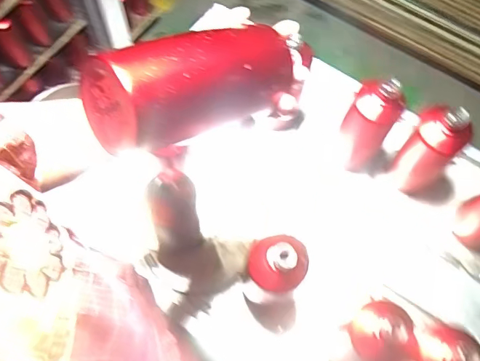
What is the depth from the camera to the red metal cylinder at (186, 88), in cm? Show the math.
Edges: (84, 112), (292, 58)
Actual size across the view ~ 16.6 cm
Size in the image = sqrt((292 - 84)**2 + (112 - 58)**2) = 215 px
Focal length ~ 450 px
Depth = focal length * actual size / size in the image = 450 * 16.6 / 215 = 34.7 cm
